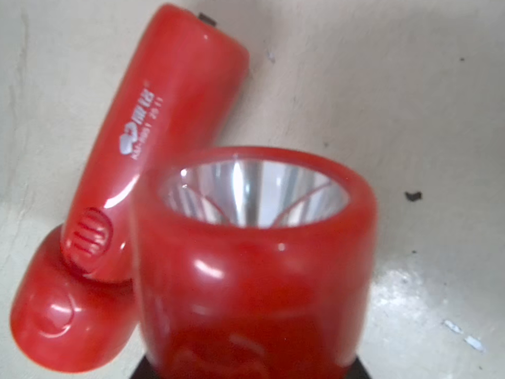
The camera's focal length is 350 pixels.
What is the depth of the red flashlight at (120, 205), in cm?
11.0
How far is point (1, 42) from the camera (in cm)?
16.1
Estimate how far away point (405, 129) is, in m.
0.127
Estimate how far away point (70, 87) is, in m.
0.156
